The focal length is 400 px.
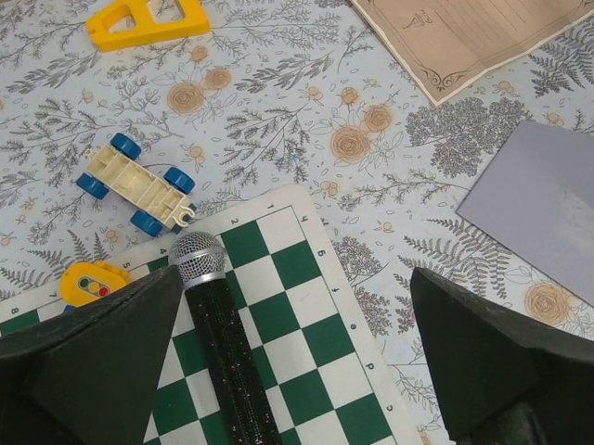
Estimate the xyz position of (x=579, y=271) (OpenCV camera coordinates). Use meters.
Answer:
(0.263, 0.045, 0.365)

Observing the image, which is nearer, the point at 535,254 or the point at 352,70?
the point at 535,254

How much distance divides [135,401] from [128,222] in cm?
31.1

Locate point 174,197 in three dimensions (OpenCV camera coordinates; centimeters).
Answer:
(-11.0, -2.2, 36.2)

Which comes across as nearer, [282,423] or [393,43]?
[282,423]

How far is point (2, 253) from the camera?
38.8 cm

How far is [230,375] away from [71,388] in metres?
0.258

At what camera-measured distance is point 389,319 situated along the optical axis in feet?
1.180

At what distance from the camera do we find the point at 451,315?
10.9 cm

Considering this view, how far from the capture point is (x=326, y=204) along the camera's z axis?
1.281ft

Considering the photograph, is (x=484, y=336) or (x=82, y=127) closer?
(x=484, y=336)

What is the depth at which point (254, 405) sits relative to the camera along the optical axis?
12.58 inches

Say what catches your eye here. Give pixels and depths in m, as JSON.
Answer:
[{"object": "chessboard", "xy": [339, 370], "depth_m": 0.348}]

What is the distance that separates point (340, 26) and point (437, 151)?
7.09 inches

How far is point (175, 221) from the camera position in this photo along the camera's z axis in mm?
352

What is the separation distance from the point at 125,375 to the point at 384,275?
295 millimetres

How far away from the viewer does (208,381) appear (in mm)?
347

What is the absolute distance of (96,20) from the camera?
439mm
